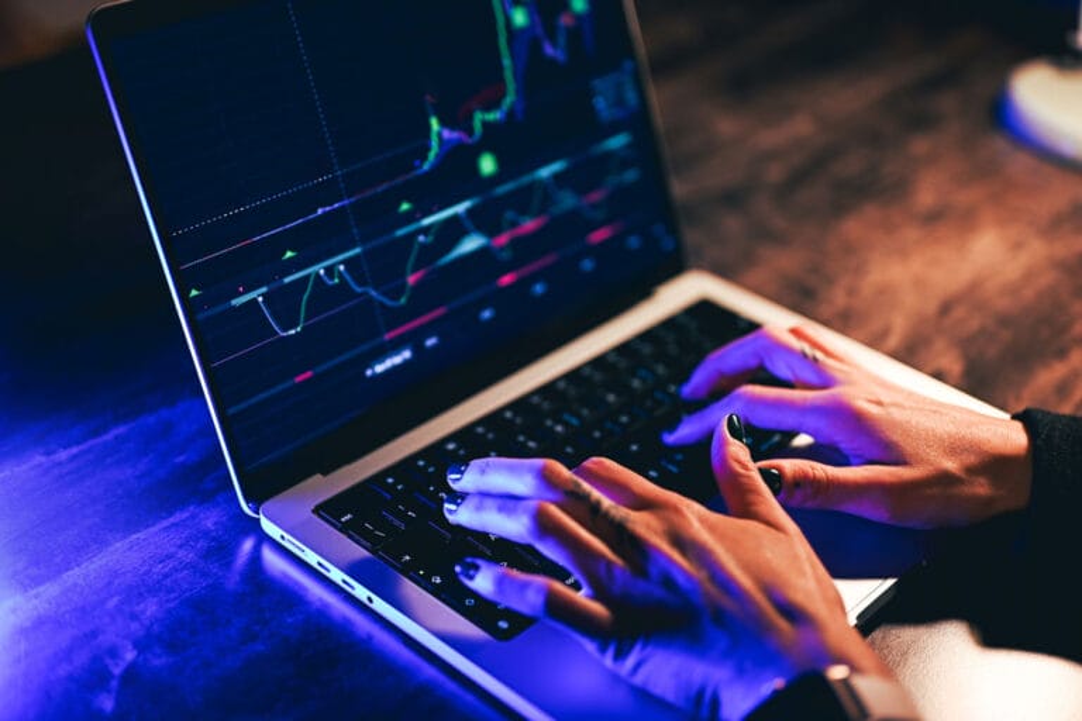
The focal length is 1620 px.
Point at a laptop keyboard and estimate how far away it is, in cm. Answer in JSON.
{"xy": [560, 433], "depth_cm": 81.9}
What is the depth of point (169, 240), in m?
0.75
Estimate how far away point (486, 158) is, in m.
0.86
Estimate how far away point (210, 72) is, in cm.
75.5
